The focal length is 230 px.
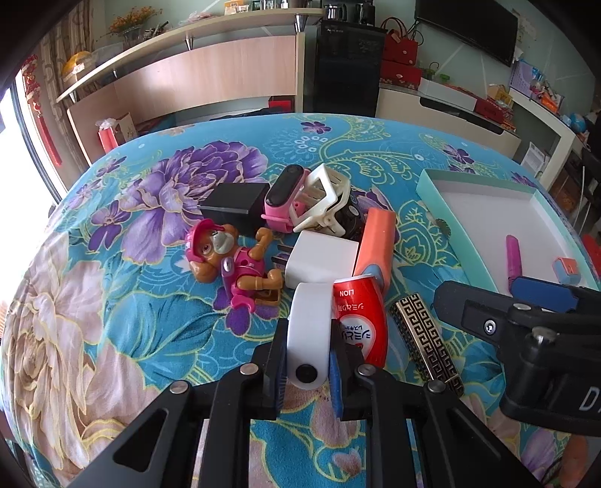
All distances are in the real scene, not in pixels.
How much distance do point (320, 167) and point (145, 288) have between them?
6.58 inches

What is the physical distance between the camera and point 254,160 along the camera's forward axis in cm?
25.3

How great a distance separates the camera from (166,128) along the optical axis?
3.783 ft

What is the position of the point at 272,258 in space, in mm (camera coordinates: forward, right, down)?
(163, -23, -4)

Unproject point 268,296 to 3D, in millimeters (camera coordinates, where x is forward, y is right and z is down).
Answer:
(143, -23, 20)

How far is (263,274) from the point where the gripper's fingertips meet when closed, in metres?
0.043

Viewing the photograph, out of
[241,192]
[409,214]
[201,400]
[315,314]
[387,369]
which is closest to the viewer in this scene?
[201,400]

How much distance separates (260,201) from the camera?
174mm

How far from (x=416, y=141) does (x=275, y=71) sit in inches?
45.17

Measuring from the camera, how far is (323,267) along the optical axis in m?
0.143

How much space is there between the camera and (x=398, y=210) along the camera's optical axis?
215 mm

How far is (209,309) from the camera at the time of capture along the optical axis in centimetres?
14.6

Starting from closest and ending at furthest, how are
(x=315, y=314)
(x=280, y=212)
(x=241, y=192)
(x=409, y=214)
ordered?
(x=315, y=314) → (x=280, y=212) → (x=241, y=192) → (x=409, y=214)

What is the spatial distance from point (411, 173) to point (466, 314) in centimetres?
23.5

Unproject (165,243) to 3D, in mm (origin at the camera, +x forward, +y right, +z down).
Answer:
(181, -126, -19)

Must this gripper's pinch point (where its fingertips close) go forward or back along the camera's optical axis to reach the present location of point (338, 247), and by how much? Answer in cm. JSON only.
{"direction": "forward", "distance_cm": 2.3}

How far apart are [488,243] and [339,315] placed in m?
0.200

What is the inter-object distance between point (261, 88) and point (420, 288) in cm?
140.0

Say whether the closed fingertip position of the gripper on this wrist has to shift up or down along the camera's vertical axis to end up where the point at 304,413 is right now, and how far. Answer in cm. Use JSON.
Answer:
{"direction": "down", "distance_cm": 5.0}

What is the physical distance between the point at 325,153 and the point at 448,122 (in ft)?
4.537

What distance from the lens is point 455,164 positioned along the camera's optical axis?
27.9cm

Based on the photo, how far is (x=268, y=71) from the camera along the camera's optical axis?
94.2cm

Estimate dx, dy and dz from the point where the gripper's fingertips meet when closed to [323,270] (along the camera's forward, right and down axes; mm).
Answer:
(12, 11, -31)

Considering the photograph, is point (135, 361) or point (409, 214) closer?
point (135, 361)

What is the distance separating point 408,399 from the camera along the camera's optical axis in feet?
0.217

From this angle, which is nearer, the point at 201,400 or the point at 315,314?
the point at 201,400

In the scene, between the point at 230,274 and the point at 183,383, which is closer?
the point at 183,383
